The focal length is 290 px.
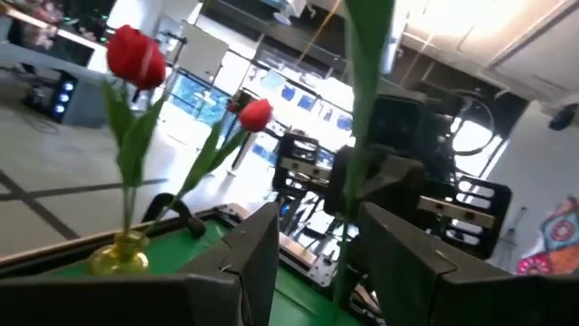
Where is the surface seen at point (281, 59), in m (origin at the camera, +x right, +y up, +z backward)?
(-0.171, 1.709, -4.692)

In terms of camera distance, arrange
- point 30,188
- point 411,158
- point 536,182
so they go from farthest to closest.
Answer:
point 536,182 > point 30,188 > point 411,158

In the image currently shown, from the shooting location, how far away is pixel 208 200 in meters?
3.029

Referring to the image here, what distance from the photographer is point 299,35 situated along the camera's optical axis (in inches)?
180.15

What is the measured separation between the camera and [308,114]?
4725 mm

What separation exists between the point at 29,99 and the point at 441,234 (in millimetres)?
3785

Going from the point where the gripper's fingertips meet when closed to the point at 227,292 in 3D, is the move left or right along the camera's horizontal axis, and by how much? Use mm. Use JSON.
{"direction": "left", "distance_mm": 21}

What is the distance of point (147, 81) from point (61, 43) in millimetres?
3386

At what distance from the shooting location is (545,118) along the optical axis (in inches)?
173.13

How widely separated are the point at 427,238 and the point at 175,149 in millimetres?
4177

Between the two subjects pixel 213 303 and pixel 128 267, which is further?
pixel 128 267

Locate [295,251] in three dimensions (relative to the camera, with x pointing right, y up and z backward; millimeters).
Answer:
(8, -233, -804)

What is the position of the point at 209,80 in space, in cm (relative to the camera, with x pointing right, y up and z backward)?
(-134.5, 139.0, -473.7)

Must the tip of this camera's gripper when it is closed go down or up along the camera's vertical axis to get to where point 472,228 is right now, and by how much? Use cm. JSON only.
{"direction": "down", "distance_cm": 2.6}

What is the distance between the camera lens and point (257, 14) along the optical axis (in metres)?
4.648

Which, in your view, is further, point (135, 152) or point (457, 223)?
point (135, 152)

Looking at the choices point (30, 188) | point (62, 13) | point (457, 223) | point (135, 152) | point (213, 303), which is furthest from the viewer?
point (62, 13)

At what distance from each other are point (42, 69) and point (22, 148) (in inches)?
41.18

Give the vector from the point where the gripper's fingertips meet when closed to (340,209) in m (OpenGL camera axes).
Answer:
(0.027, -0.014, -0.116)

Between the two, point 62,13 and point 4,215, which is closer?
point 4,215

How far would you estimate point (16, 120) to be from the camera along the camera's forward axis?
2466 millimetres

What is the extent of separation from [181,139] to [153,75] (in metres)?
4.505

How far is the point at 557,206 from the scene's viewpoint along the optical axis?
3.055 meters

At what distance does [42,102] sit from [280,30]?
3258 mm

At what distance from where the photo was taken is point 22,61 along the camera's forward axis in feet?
8.233

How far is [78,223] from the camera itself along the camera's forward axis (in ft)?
5.677

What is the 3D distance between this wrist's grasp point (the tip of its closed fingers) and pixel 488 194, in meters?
0.161
